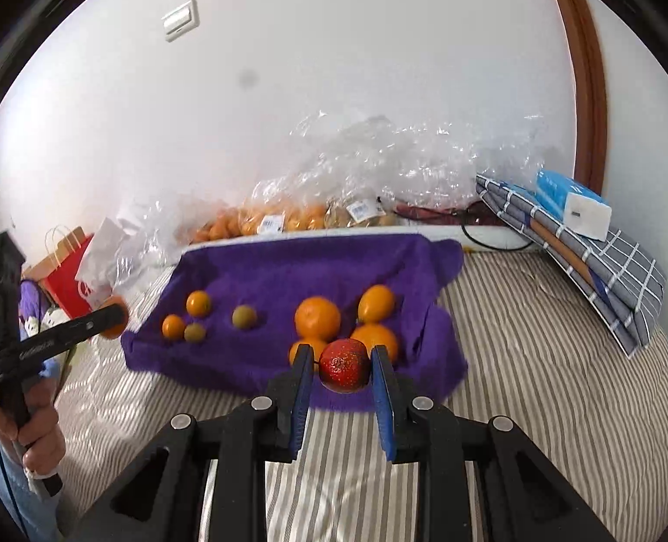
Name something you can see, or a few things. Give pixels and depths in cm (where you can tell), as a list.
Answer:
- folded checked cloth (597, 259)
- purple towel (293, 272): 35.3 cm
- blue-and-white pack (571, 202)
- striped bed (532, 337): 20.2 cm
- red paper bag (67, 276)

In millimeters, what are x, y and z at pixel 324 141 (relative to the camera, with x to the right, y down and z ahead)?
(-19, -235, 444)

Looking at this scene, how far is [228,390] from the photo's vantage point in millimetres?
216

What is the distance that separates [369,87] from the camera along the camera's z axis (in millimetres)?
385

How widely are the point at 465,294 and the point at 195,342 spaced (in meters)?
0.31

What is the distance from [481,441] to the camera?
0.188 feet

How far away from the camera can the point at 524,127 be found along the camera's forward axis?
0.35 meters

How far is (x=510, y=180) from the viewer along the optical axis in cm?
37.1

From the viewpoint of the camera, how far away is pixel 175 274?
0.34 meters

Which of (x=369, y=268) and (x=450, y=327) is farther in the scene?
(x=369, y=268)

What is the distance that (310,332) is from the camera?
0.23 meters

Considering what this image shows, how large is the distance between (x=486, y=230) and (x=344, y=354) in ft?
0.99

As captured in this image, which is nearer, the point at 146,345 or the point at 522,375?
the point at 522,375

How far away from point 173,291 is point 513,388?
408 mm

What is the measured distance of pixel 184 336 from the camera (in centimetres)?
26.7

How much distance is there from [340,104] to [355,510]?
537mm

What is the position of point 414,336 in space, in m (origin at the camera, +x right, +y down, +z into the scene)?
(0.066, 0.054, 0.209)

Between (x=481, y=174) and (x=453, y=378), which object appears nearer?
(x=453, y=378)
